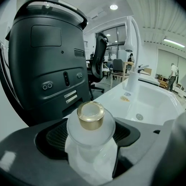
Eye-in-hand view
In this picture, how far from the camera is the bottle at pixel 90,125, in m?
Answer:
0.051 m.
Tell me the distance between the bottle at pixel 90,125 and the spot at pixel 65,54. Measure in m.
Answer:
0.352 m.
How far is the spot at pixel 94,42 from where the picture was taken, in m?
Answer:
5.047 m.
